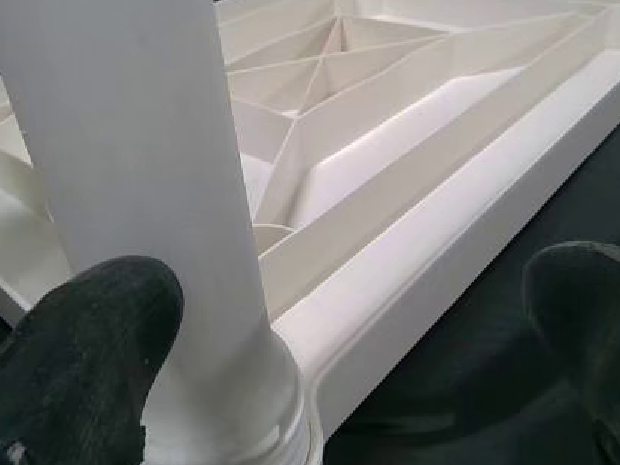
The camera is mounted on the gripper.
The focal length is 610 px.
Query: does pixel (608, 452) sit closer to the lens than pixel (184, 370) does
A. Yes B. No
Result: A
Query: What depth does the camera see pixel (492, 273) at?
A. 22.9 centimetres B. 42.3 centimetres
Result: A
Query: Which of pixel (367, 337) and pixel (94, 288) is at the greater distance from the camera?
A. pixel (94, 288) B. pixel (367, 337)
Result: B
